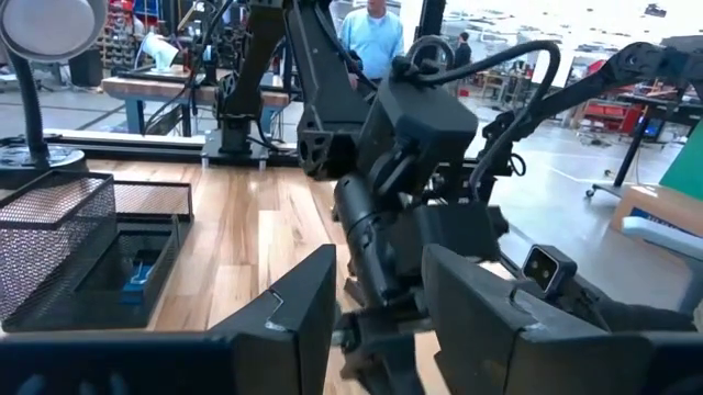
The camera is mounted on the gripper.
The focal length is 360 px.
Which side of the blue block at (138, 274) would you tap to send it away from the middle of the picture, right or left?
right
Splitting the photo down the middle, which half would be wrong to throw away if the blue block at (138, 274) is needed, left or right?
left
